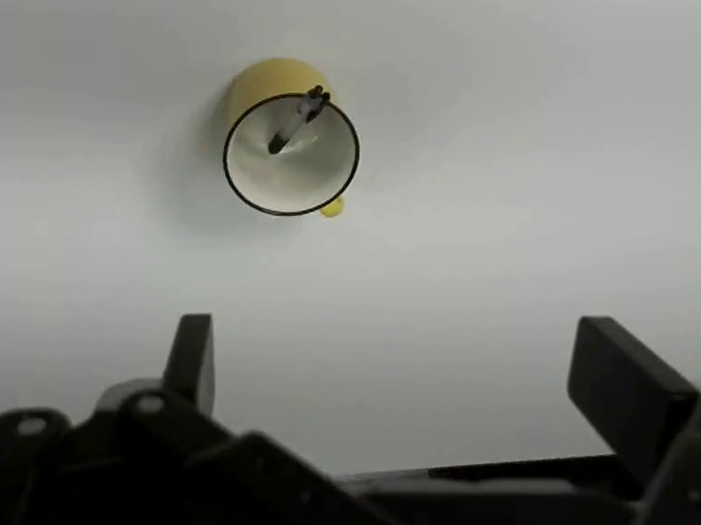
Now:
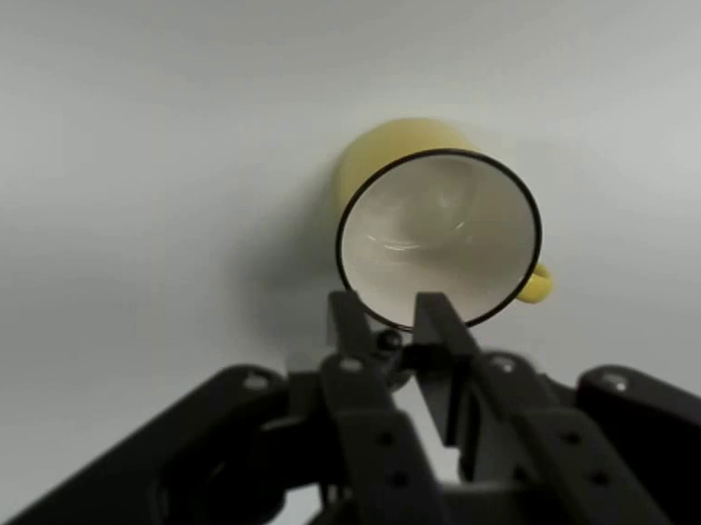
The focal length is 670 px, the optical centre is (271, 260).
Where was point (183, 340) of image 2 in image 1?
[115, 223]
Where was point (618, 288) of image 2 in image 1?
[424, 173]
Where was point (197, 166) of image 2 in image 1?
[119, 95]
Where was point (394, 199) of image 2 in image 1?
[267, 115]
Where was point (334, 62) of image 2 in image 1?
[218, 18]
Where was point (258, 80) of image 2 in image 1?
[162, 31]
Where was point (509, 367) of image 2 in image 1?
on the gripper
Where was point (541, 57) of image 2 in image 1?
[366, 13]
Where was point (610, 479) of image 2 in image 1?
on the gripper
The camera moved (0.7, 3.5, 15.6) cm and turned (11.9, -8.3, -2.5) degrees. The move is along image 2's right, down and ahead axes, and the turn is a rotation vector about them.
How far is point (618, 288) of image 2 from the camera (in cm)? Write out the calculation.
Same point in image 1: (424, 173)
Lens distortion: small
Without the rotation = (424, 173) rotated by (-11.9, 8.3, 2.5) degrees = (531, 321)
Disparity in x = 531 - 618 = -87 px
Pixels from centre = 531 - 271 = 260 px
Depth = (focal length * move right - pixels from centre * move ahead) / disparity = (670 * 0.7 - 260 * 15.6) / (-87) = (469 - 4056) / (-87) = -3587 / (-87) = 41.2 cm
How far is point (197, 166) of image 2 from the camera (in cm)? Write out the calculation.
Same point in image 1: (119, 95)
Lens distortion: small
Without the rotation = (119, 95) rotated by (-11.9, 8.3, 2.5) degrees = (226, 235)
Disparity in y = 235 - 166 = 69 px
Pixels from centre = 235 - 260 = -25 px
Depth = (focal length * move down - pixels from centre * move ahead) / disparity = (670 * 3.5 - (-25) * 15.6) / 69 = (2345 - (-390)) / 69 = 2735 / 69 = 39.6 cm
